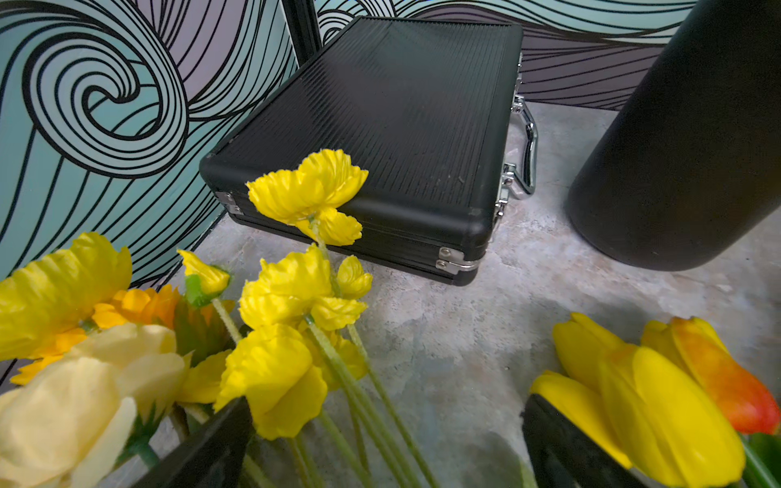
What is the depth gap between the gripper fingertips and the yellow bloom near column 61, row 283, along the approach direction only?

About 3.3 centimetres.

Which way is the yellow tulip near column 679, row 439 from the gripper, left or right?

Right.

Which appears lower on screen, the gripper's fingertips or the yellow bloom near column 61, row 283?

The gripper's fingertips.

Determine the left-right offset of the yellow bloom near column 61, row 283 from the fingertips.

13.5 centimetres to the left.

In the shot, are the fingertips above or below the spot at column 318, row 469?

Above.

